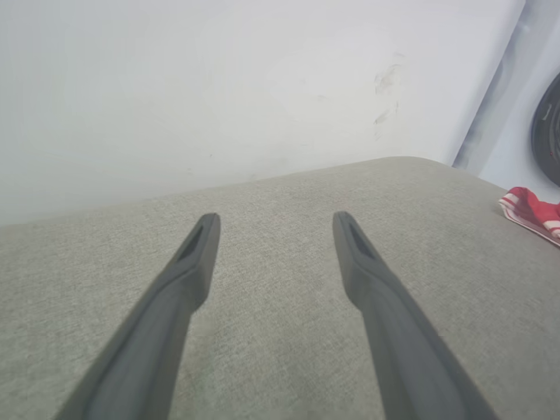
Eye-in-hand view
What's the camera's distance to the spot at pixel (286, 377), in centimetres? About 15.6 centimetres
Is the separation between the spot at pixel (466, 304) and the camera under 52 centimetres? Yes
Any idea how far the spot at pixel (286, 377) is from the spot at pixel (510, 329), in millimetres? About 170 millimetres
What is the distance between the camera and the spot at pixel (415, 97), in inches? About 27.9 inches
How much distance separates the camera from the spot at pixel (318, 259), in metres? About 0.238 metres
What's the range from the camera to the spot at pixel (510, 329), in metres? About 0.200 metres
